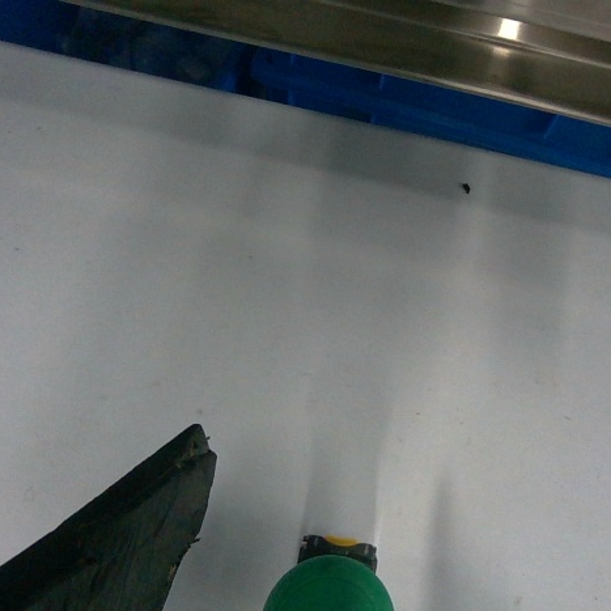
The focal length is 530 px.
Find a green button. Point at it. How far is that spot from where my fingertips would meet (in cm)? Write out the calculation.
Where the fingertips would meet: at (431, 440), depth: about 10.1 cm
Green button: at (327, 593), depth: about 14.5 cm
Forward = object depth - fingertip depth = 14.5 - 10.1 = 4.4 cm
Right of the fingertips: about -2.5 cm
Down from the fingertips: about 5.2 cm
Total distance = sqrt(forward^2 + right^2 + down^2) = sqrt(4.4^2 + (-2.5)^2 + 5.2^2) = 7.3 cm
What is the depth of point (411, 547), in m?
0.219
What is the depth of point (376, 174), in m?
0.271
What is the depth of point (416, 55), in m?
0.192
